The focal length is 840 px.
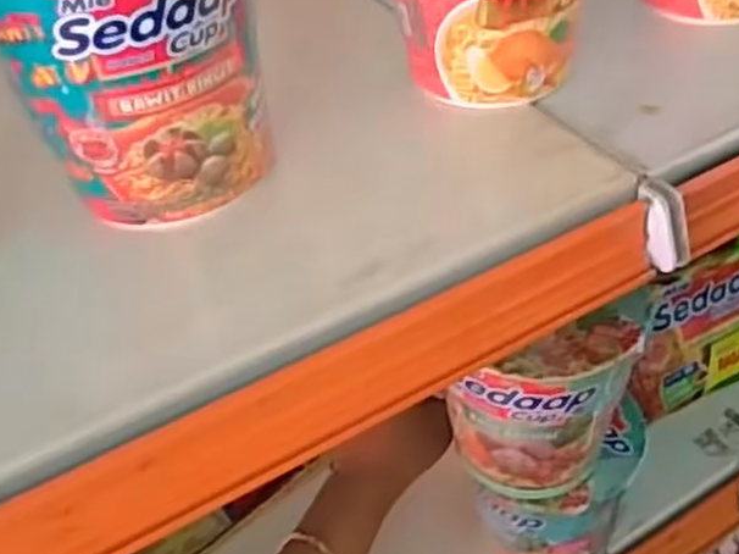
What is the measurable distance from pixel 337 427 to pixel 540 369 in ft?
0.364

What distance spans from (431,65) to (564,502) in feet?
0.779

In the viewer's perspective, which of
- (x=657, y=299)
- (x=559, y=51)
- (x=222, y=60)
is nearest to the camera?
(x=222, y=60)

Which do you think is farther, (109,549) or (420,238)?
(420,238)

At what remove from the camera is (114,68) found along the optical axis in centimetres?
29.6

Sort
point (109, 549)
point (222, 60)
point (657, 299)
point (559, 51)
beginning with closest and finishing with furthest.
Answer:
point (109, 549) → point (222, 60) → point (559, 51) → point (657, 299)

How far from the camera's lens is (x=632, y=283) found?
34.1 centimetres

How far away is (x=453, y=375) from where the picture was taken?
319 millimetres

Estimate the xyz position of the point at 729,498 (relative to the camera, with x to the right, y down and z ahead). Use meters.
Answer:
(0.252, 0.155, 0.573)

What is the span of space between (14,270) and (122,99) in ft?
0.284

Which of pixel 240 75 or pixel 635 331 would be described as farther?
pixel 635 331

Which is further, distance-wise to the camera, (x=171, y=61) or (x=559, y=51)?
(x=559, y=51)

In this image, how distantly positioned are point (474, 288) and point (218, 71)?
0.410 feet

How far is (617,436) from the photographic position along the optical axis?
18.53 inches

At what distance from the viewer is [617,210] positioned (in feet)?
1.088

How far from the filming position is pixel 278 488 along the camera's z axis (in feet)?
1.944

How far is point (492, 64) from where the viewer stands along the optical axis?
1.208ft

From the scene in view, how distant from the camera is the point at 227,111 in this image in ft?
1.075

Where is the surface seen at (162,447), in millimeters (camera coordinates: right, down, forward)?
(-65, 54, 279)

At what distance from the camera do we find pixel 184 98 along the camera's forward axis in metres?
0.312

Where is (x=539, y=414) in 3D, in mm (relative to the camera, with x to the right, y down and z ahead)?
(80, 64, 391)

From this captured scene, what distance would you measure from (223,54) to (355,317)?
109 millimetres

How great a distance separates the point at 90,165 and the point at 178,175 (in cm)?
3.2
